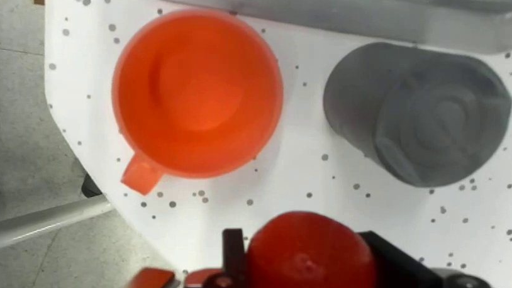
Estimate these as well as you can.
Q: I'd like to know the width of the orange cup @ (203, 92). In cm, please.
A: 5.8 cm
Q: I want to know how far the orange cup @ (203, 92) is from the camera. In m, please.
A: 0.193 m
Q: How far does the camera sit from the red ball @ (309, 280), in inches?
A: 5.3 in
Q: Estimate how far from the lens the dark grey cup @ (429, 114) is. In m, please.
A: 0.143 m
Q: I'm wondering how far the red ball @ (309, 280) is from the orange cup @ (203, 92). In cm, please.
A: 9.7 cm
